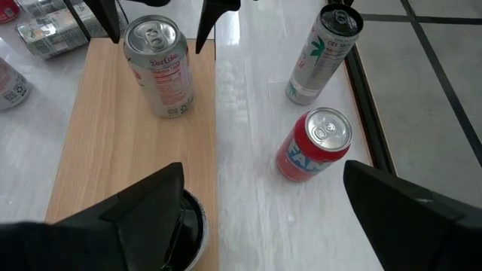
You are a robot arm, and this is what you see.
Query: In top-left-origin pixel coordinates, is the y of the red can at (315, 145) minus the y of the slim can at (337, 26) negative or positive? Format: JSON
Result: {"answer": "positive"}
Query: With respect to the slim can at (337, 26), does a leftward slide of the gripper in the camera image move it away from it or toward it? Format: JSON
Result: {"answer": "away from it"}
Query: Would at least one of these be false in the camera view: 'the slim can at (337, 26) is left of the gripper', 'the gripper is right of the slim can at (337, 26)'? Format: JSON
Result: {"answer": "yes"}
